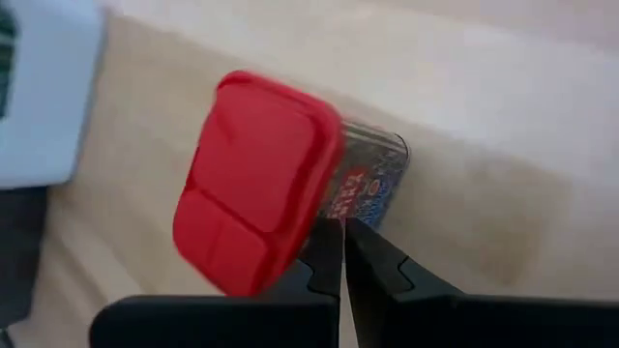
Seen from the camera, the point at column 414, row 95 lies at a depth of 0.144 meters.
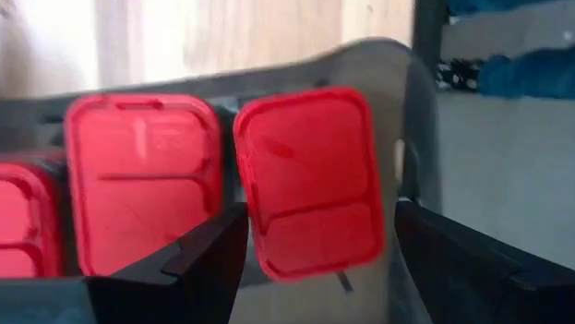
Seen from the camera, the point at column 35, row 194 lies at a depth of 0.094 meters.
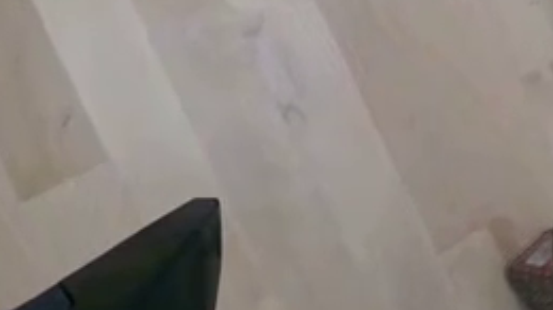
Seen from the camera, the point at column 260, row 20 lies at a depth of 0.384 meters.
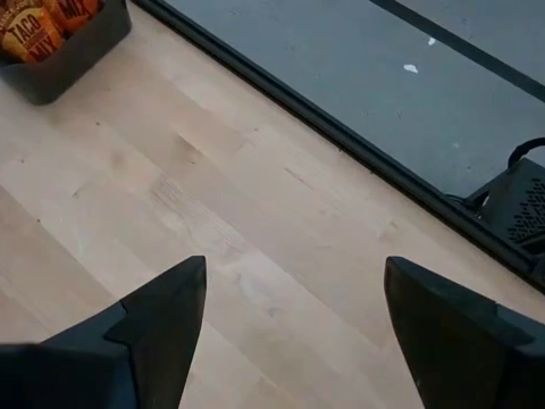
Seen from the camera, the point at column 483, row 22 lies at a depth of 1.597 meters.
